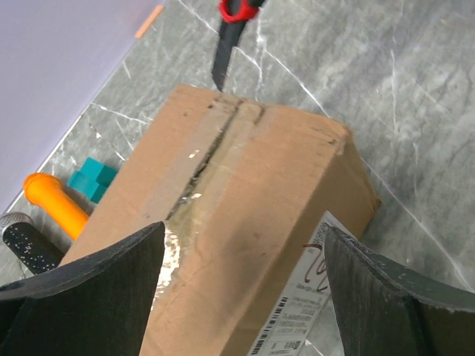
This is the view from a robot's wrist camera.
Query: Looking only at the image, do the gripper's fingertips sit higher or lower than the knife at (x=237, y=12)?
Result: Lower
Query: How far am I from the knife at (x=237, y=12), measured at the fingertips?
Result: Approx. 0.144 m
